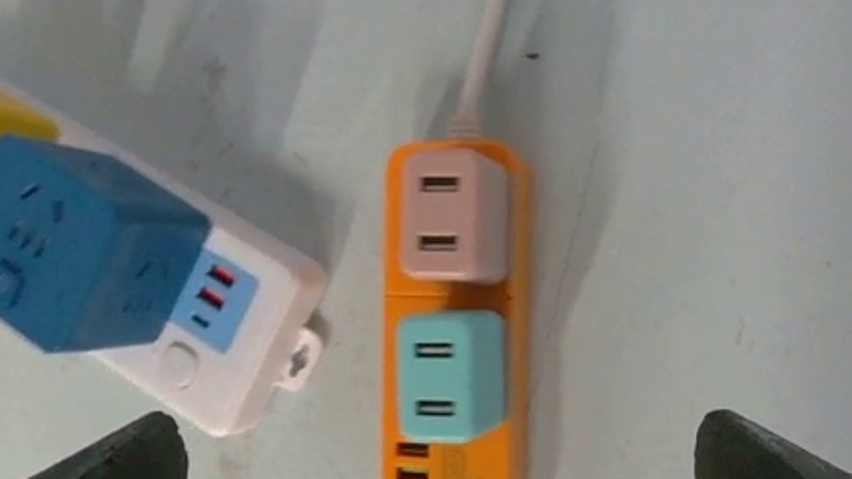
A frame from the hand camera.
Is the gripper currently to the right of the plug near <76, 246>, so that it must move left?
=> Yep.
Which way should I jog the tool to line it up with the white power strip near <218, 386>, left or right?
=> The white power strip near <218, 386>? left.
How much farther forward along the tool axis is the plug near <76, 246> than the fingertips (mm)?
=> Approx. 123 mm.
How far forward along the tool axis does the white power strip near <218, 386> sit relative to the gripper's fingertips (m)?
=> It's 0.118 m.
